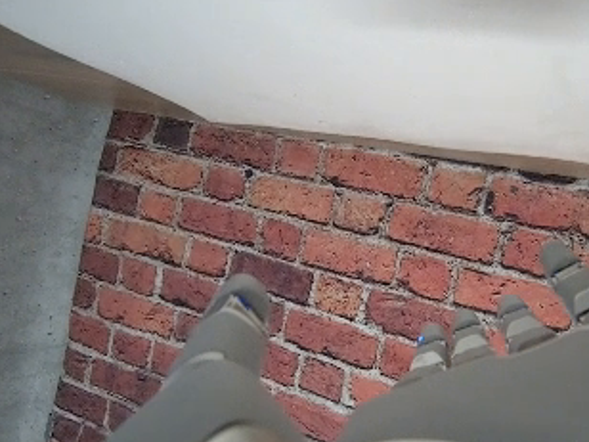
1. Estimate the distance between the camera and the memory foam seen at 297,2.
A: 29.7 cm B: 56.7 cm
A: 29.7 cm
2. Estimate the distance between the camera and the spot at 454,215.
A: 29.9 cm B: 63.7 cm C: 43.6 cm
B: 63.7 cm
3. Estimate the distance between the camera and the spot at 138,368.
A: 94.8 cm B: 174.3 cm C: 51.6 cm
A: 94.8 cm
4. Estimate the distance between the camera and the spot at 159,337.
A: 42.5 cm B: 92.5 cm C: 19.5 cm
B: 92.5 cm
